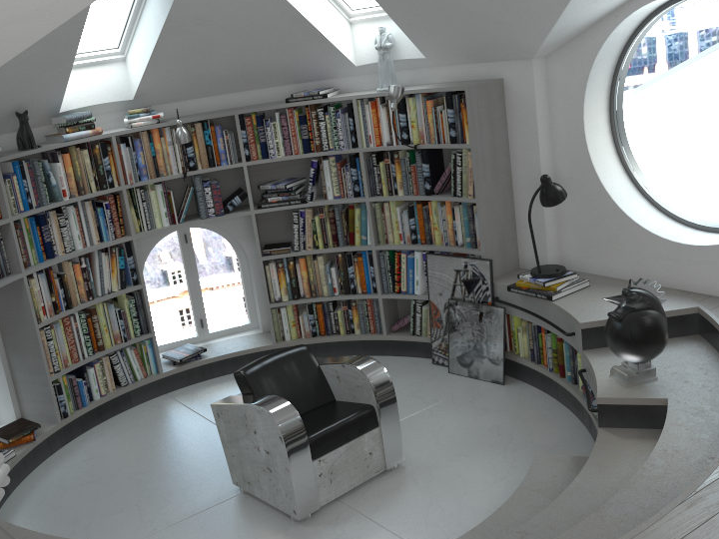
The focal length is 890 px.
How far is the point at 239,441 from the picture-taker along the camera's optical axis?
5053 mm

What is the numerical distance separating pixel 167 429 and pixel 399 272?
2.09 m

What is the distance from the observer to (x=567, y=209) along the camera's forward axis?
242 inches

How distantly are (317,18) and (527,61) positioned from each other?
1470 millimetres

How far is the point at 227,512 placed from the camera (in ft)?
16.5

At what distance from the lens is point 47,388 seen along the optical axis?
19.8 ft

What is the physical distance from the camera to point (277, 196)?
685 centimetres

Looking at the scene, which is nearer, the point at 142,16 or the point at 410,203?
the point at 142,16

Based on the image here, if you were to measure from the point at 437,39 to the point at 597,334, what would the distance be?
225 cm

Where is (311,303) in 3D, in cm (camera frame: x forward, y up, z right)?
(709, -28, -39)

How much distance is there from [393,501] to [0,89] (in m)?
3.48

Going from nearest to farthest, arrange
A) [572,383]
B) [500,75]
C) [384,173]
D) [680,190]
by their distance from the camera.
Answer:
1. [572,383]
2. [500,75]
3. [384,173]
4. [680,190]

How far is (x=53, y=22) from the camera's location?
9.10 ft

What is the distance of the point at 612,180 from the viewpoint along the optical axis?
232 inches

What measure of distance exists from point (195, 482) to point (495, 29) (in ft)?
11.1

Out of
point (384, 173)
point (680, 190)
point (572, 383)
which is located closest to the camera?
point (572, 383)

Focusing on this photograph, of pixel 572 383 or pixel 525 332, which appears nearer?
pixel 572 383

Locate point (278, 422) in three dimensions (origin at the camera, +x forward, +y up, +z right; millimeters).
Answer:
(4683, -812, -433)

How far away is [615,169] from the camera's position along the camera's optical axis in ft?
19.5

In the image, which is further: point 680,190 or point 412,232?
point 680,190

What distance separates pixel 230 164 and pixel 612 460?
3.64 m

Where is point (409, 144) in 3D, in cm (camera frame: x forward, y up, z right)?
(645, 91, 36)

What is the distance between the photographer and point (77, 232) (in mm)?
6261
